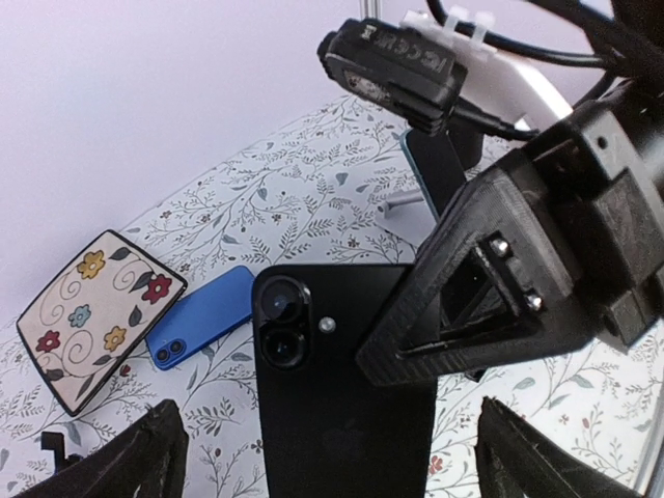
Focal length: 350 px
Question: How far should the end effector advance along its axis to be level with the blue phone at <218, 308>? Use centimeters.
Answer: 24.3 cm

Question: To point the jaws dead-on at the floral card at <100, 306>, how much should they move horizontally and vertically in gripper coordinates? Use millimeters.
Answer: left: 293 mm / down: 149 mm

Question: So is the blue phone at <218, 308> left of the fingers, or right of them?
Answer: left

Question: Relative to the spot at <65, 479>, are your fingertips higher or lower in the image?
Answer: higher

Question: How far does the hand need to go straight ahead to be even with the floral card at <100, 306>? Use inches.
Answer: 9.7 in

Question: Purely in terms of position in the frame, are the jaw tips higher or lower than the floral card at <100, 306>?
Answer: lower

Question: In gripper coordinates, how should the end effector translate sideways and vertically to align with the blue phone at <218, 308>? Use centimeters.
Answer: left: 12.3 cm / down: 13.7 cm

